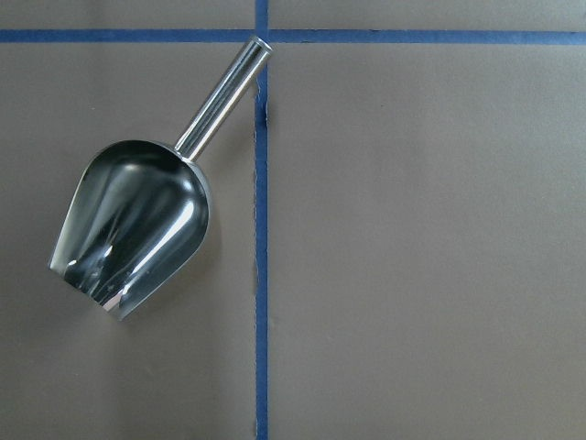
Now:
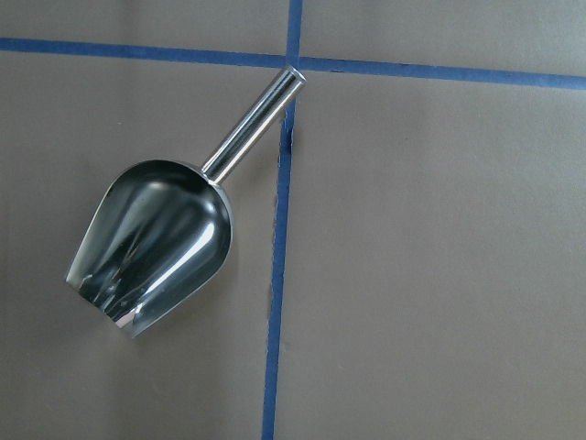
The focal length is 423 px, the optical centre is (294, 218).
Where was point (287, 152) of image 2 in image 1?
[263, 126]
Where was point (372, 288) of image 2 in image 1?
[356, 258]
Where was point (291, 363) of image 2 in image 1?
[280, 337]
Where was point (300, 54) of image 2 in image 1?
[269, 27]
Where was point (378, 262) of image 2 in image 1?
[361, 232]
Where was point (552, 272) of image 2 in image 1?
[536, 231]
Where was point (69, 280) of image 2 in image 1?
[53, 266]
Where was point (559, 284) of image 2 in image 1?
[544, 243]
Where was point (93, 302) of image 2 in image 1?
[79, 288]
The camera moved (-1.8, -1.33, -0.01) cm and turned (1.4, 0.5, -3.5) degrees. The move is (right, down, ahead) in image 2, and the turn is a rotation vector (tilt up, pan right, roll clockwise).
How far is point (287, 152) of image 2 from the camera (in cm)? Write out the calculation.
Match in image 1: (263, 126)
Lens distortion: small
With the camera's turn undone = (263, 126) rotated by (-1.4, -0.5, 3.5) degrees = (265, 135)
Parallax in x = 265 - 287 = -22 px
Pixels from centre = 265 - 294 = -29 px
Depth = (focal length × move right - pixels from centre × move ahead) / parallax = (423 × (-1.8) - (-29) × (-0.01)) / (-22) = (-761.4 - 0.29) / (-22) = -761.69 / (-22) = 34.6 cm
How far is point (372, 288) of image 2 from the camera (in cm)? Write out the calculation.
Match in image 1: (356, 258)
Lens distortion: small
With the camera's turn undone = (356, 258) rotated by (-1.4, -0.5, 3.5) degrees = (350, 272)
Parallax in x = 350 - 372 = -22 px
Pixels from centre = 350 - 294 = 56 px
Depth = (focal length × move right - pixels from centre × move ahead) / parallax = (423 × (-1.8) - 56 × (-0.01)) / (-22) = (-761.4 - (-0.56)) / (-22) = -760.84 / (-22) = 34.6 cm
